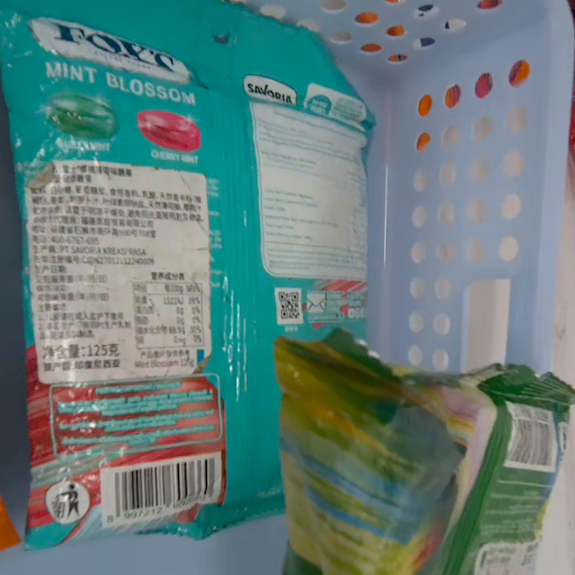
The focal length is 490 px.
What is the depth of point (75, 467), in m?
0.14
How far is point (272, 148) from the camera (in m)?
0.17
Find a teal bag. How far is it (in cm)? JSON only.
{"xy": [190, 124], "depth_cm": 15.4}
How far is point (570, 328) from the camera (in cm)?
35.5
